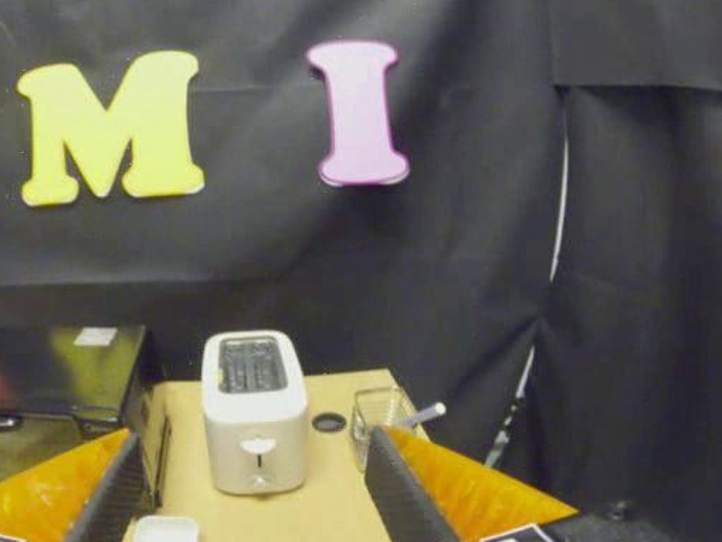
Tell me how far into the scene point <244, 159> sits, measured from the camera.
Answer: 78 cm.
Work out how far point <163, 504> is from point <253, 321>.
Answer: 45 cm.
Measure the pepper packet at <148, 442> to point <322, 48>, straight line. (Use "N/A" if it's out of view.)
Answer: N/A
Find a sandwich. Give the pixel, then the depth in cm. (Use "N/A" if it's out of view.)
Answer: N/A
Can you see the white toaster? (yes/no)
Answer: Yes.
